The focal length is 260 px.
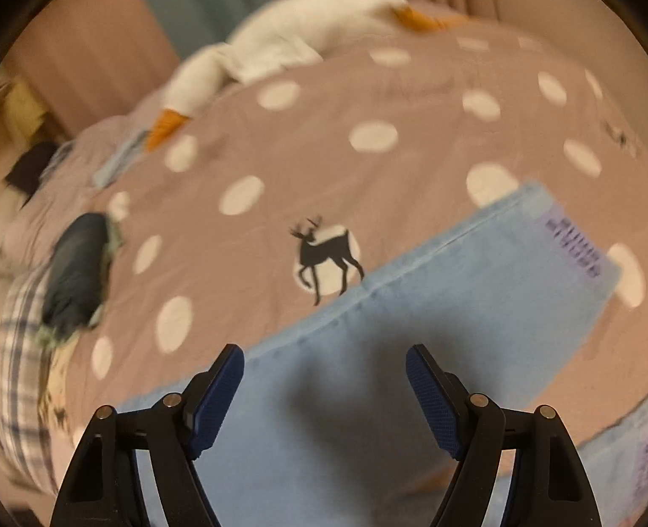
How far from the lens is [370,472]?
0.458 feet

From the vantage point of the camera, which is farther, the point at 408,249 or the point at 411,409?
the point at 408,249

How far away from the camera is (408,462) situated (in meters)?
0.137

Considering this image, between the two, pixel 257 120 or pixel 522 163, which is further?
pixel 257 120

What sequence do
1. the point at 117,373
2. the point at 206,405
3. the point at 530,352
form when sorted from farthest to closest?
the point at 117,373
the point at 530,352
the point at 206,405

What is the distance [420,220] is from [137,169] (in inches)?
21.17

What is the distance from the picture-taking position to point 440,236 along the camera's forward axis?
0.217 metres

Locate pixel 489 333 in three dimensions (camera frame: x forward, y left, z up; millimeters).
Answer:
(161, -123, -50)

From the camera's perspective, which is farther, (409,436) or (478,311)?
(478,311)

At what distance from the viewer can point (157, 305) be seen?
0.295 meters

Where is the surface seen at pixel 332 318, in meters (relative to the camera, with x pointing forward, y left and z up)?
(0.212, -0.007, -0.045)

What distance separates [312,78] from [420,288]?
14.41 inches

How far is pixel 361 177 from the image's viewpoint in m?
0.289

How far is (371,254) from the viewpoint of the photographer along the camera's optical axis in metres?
0.234

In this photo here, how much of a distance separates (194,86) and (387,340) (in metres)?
0.663

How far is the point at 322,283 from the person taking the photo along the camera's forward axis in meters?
0.235

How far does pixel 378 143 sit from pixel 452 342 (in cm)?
25.8

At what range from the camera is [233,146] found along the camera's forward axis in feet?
1.218

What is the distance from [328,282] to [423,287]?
0.273 feet

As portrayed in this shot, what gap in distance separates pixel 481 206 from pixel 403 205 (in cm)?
8.1

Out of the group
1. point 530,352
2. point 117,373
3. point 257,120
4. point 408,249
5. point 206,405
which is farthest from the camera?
point 257,120

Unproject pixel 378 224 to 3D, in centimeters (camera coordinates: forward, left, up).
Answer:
(24.9, -5.3, 3.8)

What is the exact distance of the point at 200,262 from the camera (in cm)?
30.4
